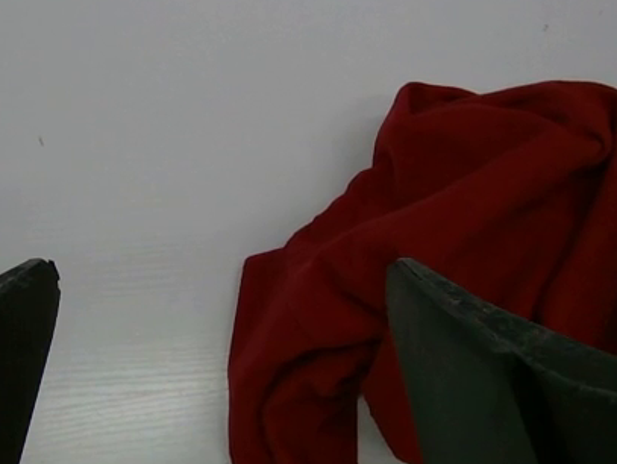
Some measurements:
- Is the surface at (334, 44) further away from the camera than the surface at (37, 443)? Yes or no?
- Yes
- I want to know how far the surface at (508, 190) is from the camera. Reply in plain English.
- It's 27.7 cm away.
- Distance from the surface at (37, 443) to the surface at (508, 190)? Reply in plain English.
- Somewhere around 28.1 cm.
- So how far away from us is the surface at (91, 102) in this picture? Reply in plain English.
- I'd say 39.4 cm.
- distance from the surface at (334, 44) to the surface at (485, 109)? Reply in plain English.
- My estimate is 15.2 cm.
